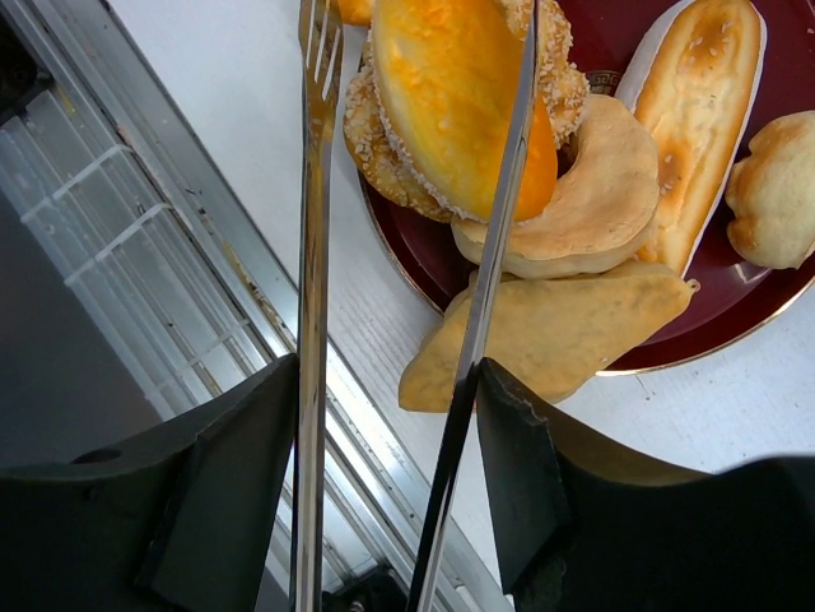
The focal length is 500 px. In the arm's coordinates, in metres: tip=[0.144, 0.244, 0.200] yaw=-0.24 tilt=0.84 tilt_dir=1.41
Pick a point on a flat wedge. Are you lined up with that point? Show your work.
Flat wedge: at (560, 338)
Spot straight below the gripper: (423, 325)
Error right in the picture: about 0.074 m
Error up in the picture: about 0.000 m
Picture right, in the arm's axes = (cos(yaw), sin(yaw)) = (cos(-0.24), sin(-0.24)) = (0.971, -0.238)
Picture up, in the arm's axes = (-sin(yaw), cos(yaw)) = (0.238, 0.971)
Move = error right * picture right + error up * picture up = 0.074 * (0.971, -0.238) + 0.000 * (0.238, 0.971) = (0.072, -0.018) m
New position = tip + move = (0.144, 0.244) + (0.072, -0.018) = (0.216, 0.226) m
Length of the move = sqrt(0.072^2 + (-0.018)^2) = 0.074 m
Lined up (within 0.02 m)? 0.074 >= 0.02, so no
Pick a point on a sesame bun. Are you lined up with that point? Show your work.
Sesame bun: at (369, 140)
Spot straight below the gripper: (423, 325)
Error right in the picture: about -0.022 m
Error up in the picture: about 0.095 m
Picture right, in the arm's axes = (cos(yaw), sin(yaw)) = (cos(-0.24), sin(-0.24)) = (0.971, -0.238)
Picture up, in the arm's axes = (-sin(yaw), cos(yaw)) = (0.238, 0.971)
Move = error right * picture right + error up * picture up = -0.022 * (0.971, -0.238) + 0.095 * (0.238, 0.971) = (0.001, 0.097) m
New position = tip + move = (0.144, 0.244) + (0.001, 0.097) = (0.145, 0.341) m
Length of the move = sqrt(0.001^2 + 0.097^2) = 0.097 m
Lined up (within 0.02 m)? 0.097 >= 0.02, so no
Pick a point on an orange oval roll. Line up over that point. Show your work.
Orange oval roll: at (459, 89)
Spot straight below the gripper: (423, 325)
Error right in the picture: about 0.021 m
Error up in the picture: about 0.101 m
Picture right, in the arm's axes = (cos(yaw), sin(yaw)) = (cos(-0.24), sin(-0.24)) = (0.971, -0.238)
Picture up, in the arm's axes = (-sin(yaw), cos(yaw)) = (0.238, 0.971)
Move = error right * picture right + error up * picture up = 0.021 * (0.971, -0.238) + 0.101 * (0.238, 0.971) = (0.044, 0.093) m
New position = tip + move = (0.144, 0.244) + (0.044, 0.093) = (0.188, 0.337) m
Length of the move = sqrt(0.044^2 + 0.093^2) = 0.103 m
Lined up already (within 0.02 m)? 0.103 >= 0.02, so no
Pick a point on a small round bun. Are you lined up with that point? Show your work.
Small round bun: at (777, 191)
Spot straight below the gripper: (423, 325)
Error right in the picture: about 0.180 m
Error up in the picture: about 0.074 m
Picture right, in the arm's axes = (cos(yaw), sin(yaw)) = (cos(-0.24), sin(-0.24)) = (0.971, -0.238)
Picture up, in the arm's axes = (-sin(yaw), cos(yaw)) = (0.238, 0.971)
Move = error right * picture right + error up * picture up = 0.180 * (0.971, -0.238) + 0.074 * (0.238, 0.971) = (0.192, 0.029) m
New position = tip + move = (0.144, 0.244) + (0.192, 0.029) = (0.336, 0.273) m
Length of the move = sqrt(0.192^2 + 0.029^2) = 0.194 m
Lined up (within 0.02 m)? 0.194 >= 0.02, so no
